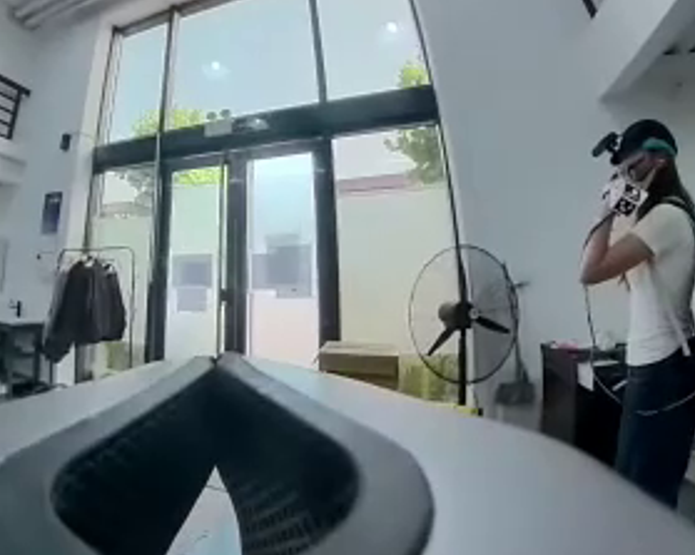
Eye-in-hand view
- If you measured from the camera, would the spot at (571, 123) or the spot at (120, 16) be closer?
[A] the spot at (571, 123)
[B] the spot at (120, 16)
- A
- The spot at (225, 53) — depth?
[A] 10.0 feet
[B] 2.4 feet
[C] 4.9 feet
[D] 1.2 feet
- A
- What distance separates the spot at (215, 93) from the camera?
[A] 20.6 feet
[B] 4.9 feet
[C] 10.0 feet
[D] 42.3 feet
- C
- What distance separates the spot at (417, 369) from the camera?
[A] 9.0 feet
[B] 5.0 feet
- A
- What's the distance from my viewpoint to the spot at (105, 23)?
[A] 9.9 feet
[B] 6.3 feet
- A
